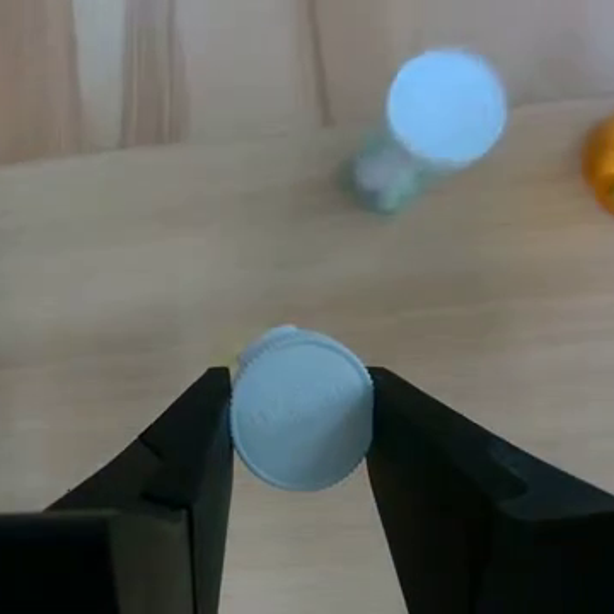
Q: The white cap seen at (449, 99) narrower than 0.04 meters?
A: Yep
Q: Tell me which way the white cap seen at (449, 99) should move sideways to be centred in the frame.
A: Left
